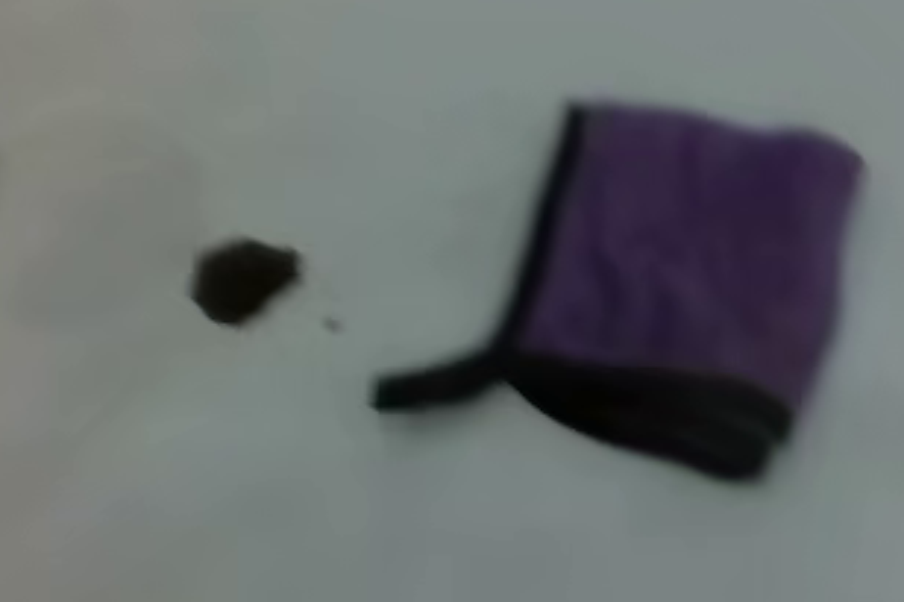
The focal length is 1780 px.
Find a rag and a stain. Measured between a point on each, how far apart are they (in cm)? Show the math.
Rag: pixel (688, 283), depth ≈ 58.6 cm
Stain: pixel (242, 277), depth ≈ 62.2 cm
Offset across the image ≈ 15.4 cm
Depth offset = 62.2 − 58.6 = 3.6 cm
Distance = √(offset across the image² + depth offset²) = √(15.4² + 3.6²) = 15.8 cm
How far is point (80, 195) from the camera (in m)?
0.646
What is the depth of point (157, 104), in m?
0.667
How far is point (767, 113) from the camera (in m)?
0.643
